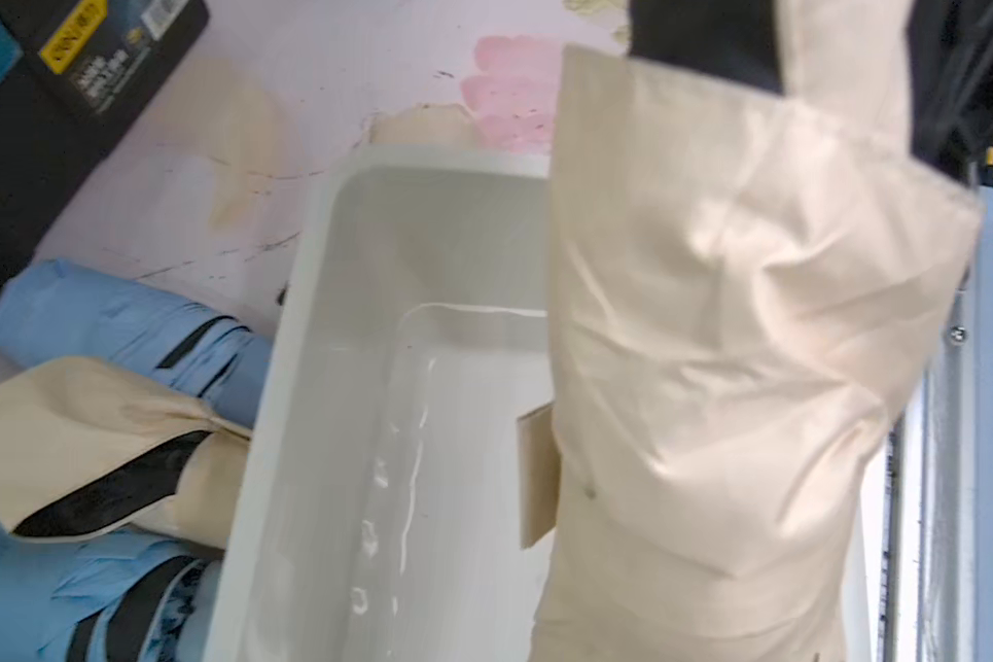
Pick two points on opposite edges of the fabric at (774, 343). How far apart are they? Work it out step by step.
Actual span ≈ 5.7 cm
Endpoints: (549, 328), (930, 355)
Span in the image = √((930 - 549)² + (355 - 328)²) = 382 px
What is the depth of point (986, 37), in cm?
9.6
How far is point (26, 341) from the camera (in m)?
0.38
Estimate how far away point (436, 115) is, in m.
0.41
